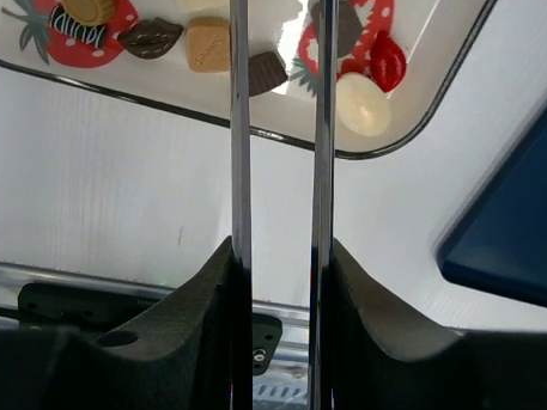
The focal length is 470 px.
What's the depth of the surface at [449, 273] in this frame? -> roughly 35.7 cm
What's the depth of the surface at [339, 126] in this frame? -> roughly 26.8 cm
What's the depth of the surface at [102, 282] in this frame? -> roughly 35.5 cm
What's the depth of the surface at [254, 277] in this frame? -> roughly 35.9 cm
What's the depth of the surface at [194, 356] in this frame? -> roughly 6.4 cm
